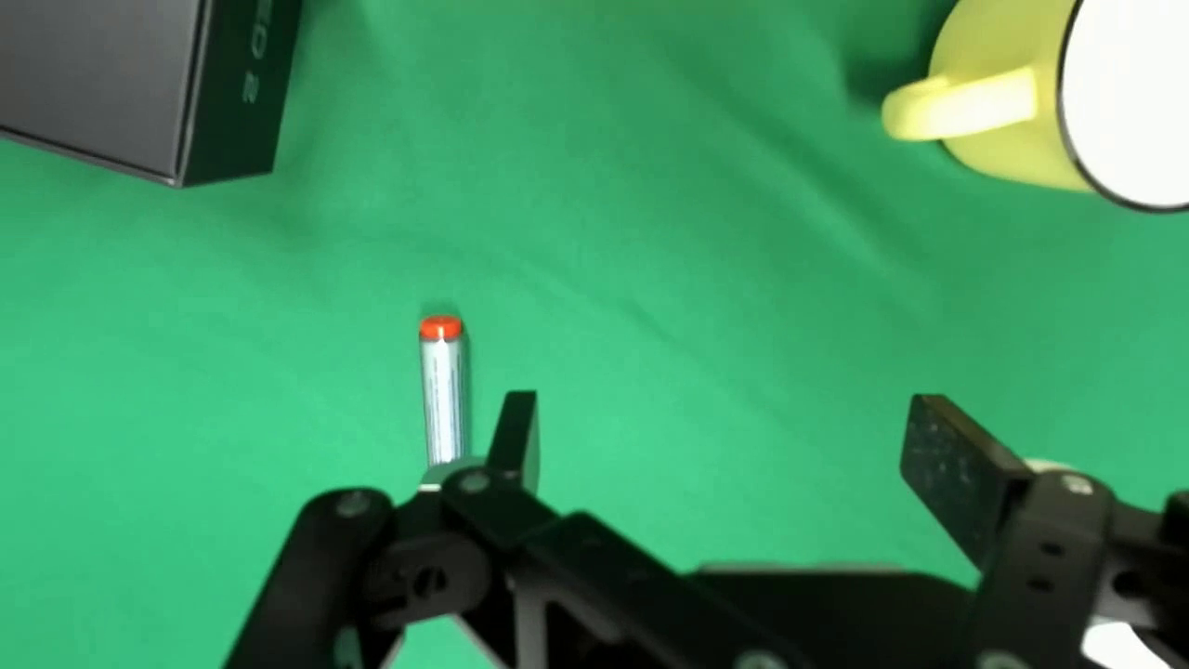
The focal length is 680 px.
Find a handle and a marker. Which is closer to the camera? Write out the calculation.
Handle: at (934, 110), depth: about 23.0 cm
Marker: at (443, 356), depth: about 29.8 cm
Depths: 23.0 < 29.8
Answer: handle
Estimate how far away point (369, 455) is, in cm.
31.7
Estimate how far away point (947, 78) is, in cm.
26.7
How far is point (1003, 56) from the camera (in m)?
0.238
